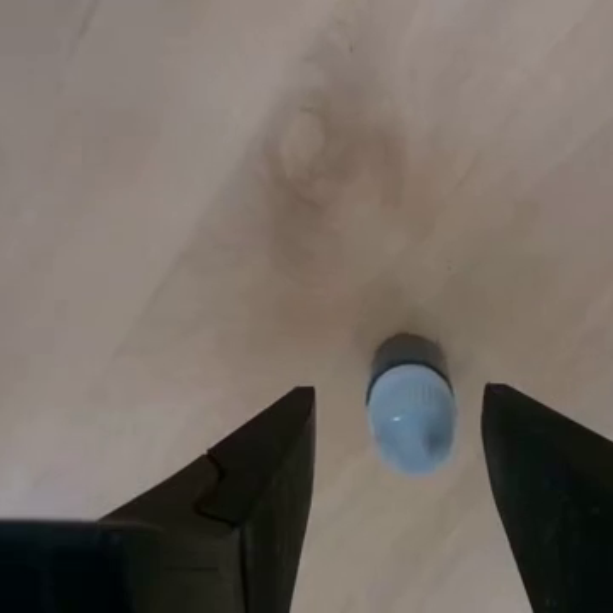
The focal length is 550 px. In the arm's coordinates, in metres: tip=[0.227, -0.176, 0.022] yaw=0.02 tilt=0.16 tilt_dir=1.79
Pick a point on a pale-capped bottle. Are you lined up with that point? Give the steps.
Pale-capped bottle: pixel (411, 406)
Going straight down, the gripper lands at: (380, 390)
Error right in the picture ≈ 0.006 m
Error up in the picture ≈ -0.002 m
Picture right, in the arm's axes = (cos(yaw), sin(yaw)) = (cos(0.02), sin(0.02)) = (1.000, 0.020)
Picture up, in the arm's axes = (-sin(yaw), cos(yaw)) = (-0.020, 1.000)
Move = error right × picture right + error up × picture up = 0.006 × (1.000, 0.020) + (-0.002) × (-0.020, 1.000) = (0.006, -0.002) m
Target = tip + move = (0.227, -0.176) + (0.006, -0.002) = (0.233, -0.178) m
Distance to move = √(0.006² + (-0.002)²) = 0.006 m
Lined up (within 0.02 m)? 0.006 < 0.02, so yes
